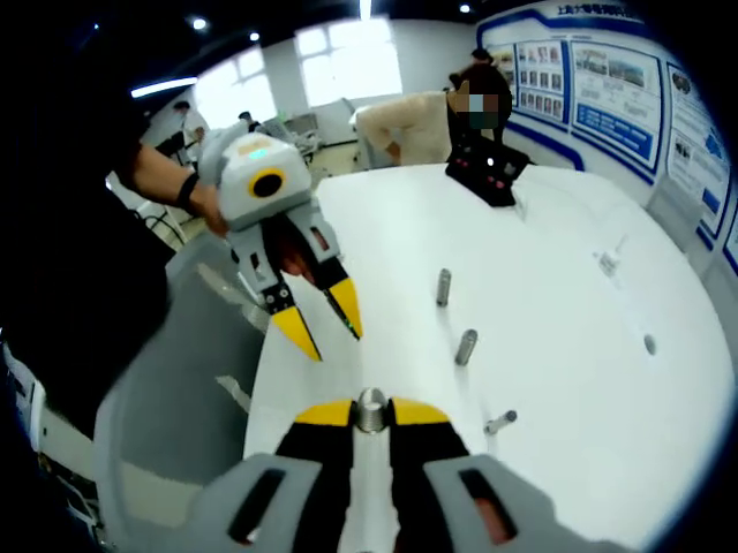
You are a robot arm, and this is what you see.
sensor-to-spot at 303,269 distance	21.8 centimetres
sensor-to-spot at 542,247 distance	35.7 centimetres
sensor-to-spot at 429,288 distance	33.0 centimetres
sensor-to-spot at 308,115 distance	342.2 centimetres
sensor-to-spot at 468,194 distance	51.0 centimetres
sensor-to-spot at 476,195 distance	50.2 centimetres
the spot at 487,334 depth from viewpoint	26.7 centimetres
